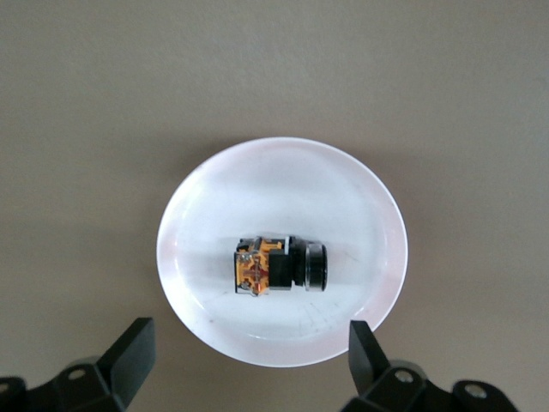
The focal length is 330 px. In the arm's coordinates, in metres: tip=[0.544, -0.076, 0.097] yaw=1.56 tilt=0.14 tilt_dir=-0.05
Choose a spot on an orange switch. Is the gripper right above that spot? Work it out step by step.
Orange switch: pixel (280, 265)
Spot straight below the gripper: (260, 264)
Offset right in the picture ≈ 0.014 m
Offset up in the picture ≈ 0.000 m
Picture right, in the arm's axes = (cos(yaw), sin(yaw)) = (cos(1.56), sin(1.56)) = (0.011, 1.000)
Picture up, in the arm's axes = (-sin(yaw), cos(yaw)) = (-1.000, 0.011)
Move = offset right × picture right + offset up × picture up = 0.014 × (0.011, 1.000) + 0.000 × (-1.000, 0.011) = (0.000, 0.014) m
Goal = tip + move = (0.544, -0.076) + (0.000, 0.014) = (0.544, -0.062) m
Length of the move = √(0.000² + 0.014²) = 0.014 m
Lined up (within 0.02 m)? 0.014 < 0.02, so yes
